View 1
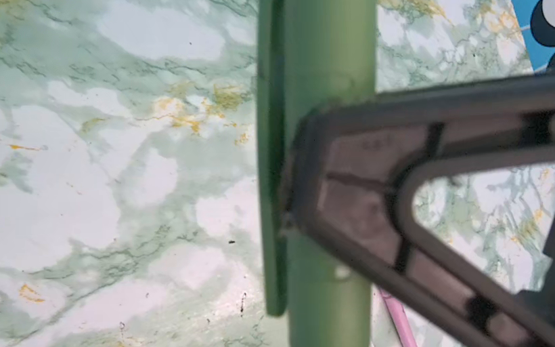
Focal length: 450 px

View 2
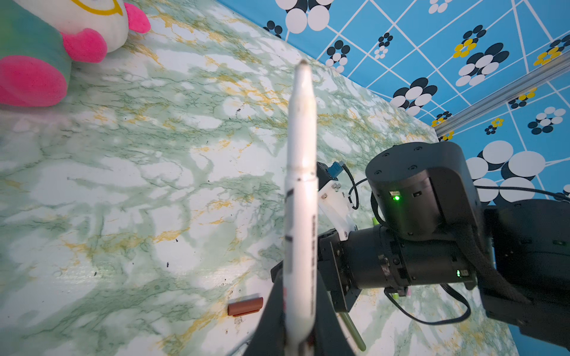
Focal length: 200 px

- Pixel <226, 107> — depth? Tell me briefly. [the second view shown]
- Roughly 34.6 centimeters from the viewpoint.
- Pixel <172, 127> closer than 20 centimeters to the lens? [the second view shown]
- nope
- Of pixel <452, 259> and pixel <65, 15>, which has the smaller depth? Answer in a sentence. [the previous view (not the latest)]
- Pixel <452, 259> is nearer the lens.
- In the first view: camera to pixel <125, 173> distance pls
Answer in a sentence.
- I'd estimate 28.1 centimeters.
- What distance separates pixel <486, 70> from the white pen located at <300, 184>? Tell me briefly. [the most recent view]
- Just about 88.5 centimeters.
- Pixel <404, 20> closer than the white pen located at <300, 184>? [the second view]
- nope
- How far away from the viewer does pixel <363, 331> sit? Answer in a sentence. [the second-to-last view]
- It's 6.4 centimeters away.
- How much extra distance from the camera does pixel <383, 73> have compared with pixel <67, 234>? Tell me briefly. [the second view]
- Approximately 44.2 centimeters.
